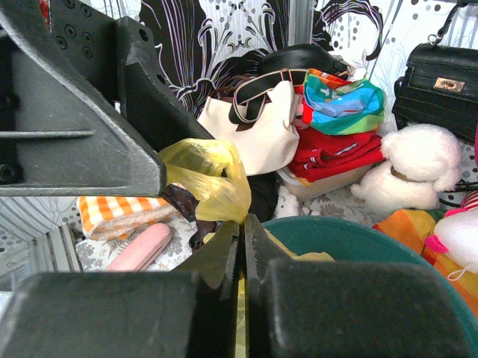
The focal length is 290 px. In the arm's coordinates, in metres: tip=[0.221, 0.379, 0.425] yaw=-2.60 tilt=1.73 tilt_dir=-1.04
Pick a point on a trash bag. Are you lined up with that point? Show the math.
Trash bag: pixel (206, 165)
Spot straight below the gripper: (240, 218)
Error right in the picture ≈ -0.013 m
Error up in the picture ≈ 0.008 m
Picture right, in the arm's axes = (cos(yaw), sin(yaw)) = (cos(-2.60), sin(-2.60)) = (-0.857, -0.516)
Picture up, in the arm's axes = (-sin(yaw), cos(yaw)) = (0.516, -0.857)
Move = error right * picture right + error up * picture up = -0.013 * (-0.857, -0.516) + 0.008 * (0.516, -0.857) = (0.015, 0.000) m
New position = tip + move = (0.221, 0.379) + (0.015, 0.000) = (0.236, 0.379) m
Distance to move = sqrt(0.015^2 + 0.000^2) = 0.015 m
Lined up (within 0.02 m)? 0.015 < 0.02, so yes
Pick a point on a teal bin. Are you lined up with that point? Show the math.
Teal bin: pixel (347, 240)
Spot straight below the gripper: (240, 218)
Error right in the picture ≈ 0.099 m
Error up in the picture ≈ 0.092 m (as if seen from straight overhead; perspective puts the point's pixel below the landing spot)
Picture right, in the arm's axes = (cos(yaw), sin(yaw)) = (cos(-2.60), sin(-2.60)) = (-0.857, -0.516)
Picture up, in the arm's axes = (-sin(yaw), cos(yaw)) = (0.516, -0.857)
Move = error right * picture right + error up * picture up = 0.099 * (-0.857, -0.516) + 0.092 * (0.516, -0.857) = (-0.037, -0.130) m
New position = tip + move = (0.221, 0.379) + (-0.037, -0.130) = (0.184, 0.249) m
Distance to move = sqrt((-0.037)^2 + (-0.130)^2) = 0.135 m
Lined up (within 0.02 m)? 0.135 >= 0.02, so no
